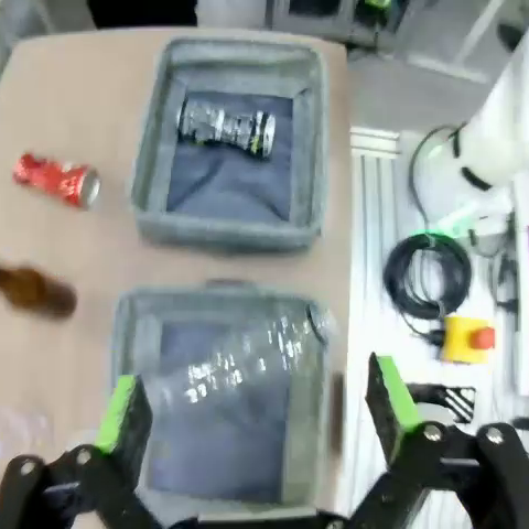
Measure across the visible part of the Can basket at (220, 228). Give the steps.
True size ≈ 22.6 cm
Opposite edges: (141, 140), (327, 149)
Apparent size = sqrt((327 - 141)^2 + (149 - 140)^2) = 186 px
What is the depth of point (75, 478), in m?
0.089
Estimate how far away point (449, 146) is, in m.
0.567
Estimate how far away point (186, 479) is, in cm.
43.9
